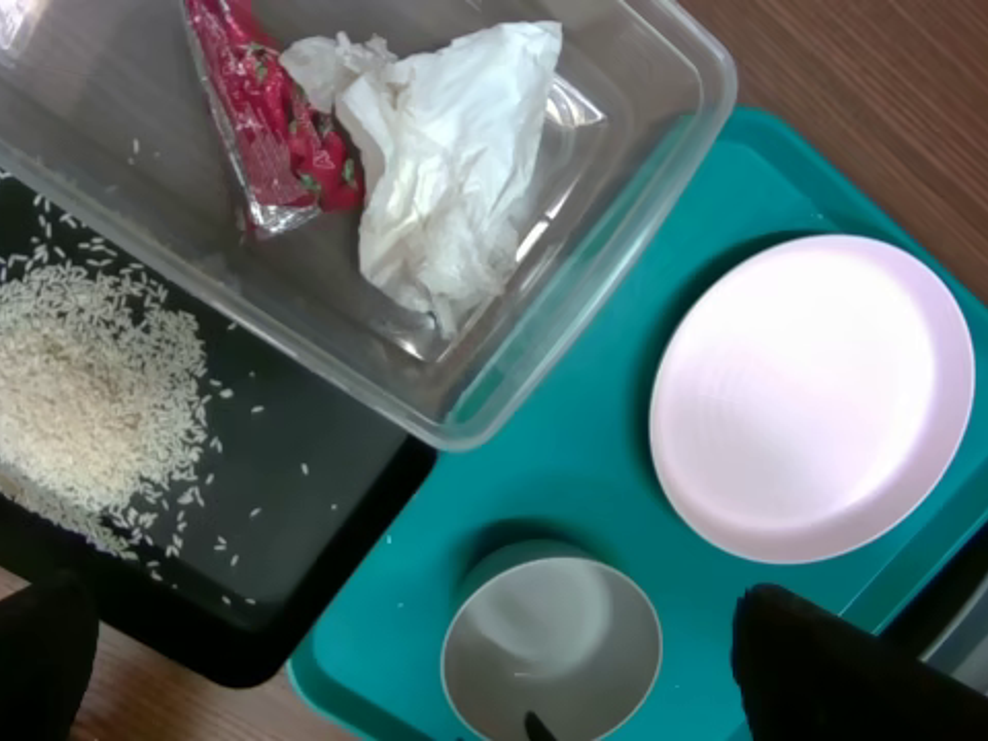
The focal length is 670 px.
Operator: Which way to the black tray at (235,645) from the tool tip, left or right?
Robot: left
Operator: Lateral offset, tool tip to the plate at (816,371) in meters? Round it. Count right as positive.
Robot: +0.23
Operator: Quick check: fingertips to the black tray, along the approach axis, how far in meters? Round it.
Robot: 0.21
Operator: So how far away from us is the plate at (816,371) in this picture in meters? Round it.
Robot: 0.38
